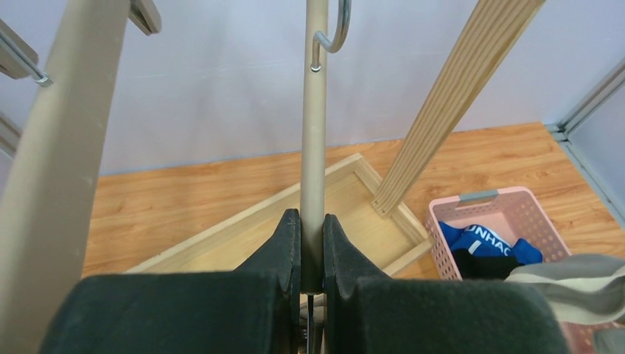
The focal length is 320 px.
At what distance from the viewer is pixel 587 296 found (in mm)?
331

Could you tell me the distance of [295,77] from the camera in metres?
0.551

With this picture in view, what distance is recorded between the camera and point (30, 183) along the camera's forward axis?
114 millimetres

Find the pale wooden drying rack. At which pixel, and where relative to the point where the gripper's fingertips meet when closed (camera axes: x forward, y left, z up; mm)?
(454, 96), offset (202, -152, 112)

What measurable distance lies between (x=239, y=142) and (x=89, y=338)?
654mm

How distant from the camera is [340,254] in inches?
3.72

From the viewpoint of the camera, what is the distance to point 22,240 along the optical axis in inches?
4.25

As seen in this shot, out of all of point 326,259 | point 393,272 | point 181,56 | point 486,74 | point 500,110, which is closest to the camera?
point 326,259

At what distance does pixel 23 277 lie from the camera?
0.350 ft

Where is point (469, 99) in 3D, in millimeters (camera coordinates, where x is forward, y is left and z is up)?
(343, -164, 88)

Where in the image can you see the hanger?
(315,110)

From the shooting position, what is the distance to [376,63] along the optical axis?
1.833 ft

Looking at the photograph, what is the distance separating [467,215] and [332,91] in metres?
0.366

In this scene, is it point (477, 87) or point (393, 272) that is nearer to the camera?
point (477, 87)

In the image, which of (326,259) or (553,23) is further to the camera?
(553,23)

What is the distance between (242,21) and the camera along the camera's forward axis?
45.0 centimetres

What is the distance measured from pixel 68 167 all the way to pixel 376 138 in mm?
664

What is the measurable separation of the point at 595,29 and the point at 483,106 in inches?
8.92

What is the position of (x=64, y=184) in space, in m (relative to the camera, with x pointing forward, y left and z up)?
(0.126, 0.102, -0.002)
